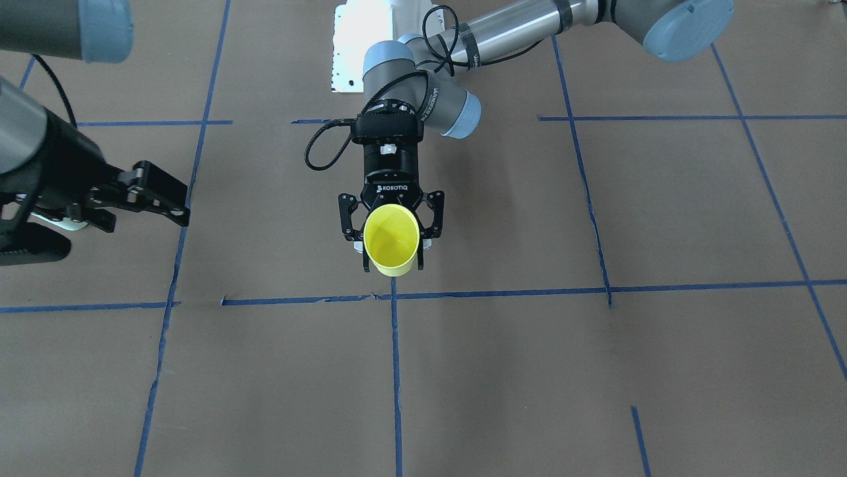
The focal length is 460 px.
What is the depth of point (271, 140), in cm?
96.3
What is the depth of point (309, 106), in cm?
100.5
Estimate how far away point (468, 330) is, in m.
0.814
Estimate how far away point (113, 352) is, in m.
0.776
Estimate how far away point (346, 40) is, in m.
1.048
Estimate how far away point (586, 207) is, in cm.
93.2
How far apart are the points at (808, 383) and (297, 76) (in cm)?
117.1
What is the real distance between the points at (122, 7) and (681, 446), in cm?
95.3
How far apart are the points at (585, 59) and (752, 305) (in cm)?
64.5
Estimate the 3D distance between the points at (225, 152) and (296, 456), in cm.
60.9
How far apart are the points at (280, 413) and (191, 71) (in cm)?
77.3
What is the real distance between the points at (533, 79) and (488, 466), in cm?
81.9
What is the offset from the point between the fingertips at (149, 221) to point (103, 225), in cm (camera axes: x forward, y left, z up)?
-1.2, 4.4, -0.5
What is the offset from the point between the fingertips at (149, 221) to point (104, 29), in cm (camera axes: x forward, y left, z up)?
-10.4, -2.2, 17.0
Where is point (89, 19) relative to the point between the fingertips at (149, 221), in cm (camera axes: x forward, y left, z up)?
-11.7, -1.7, 17.2
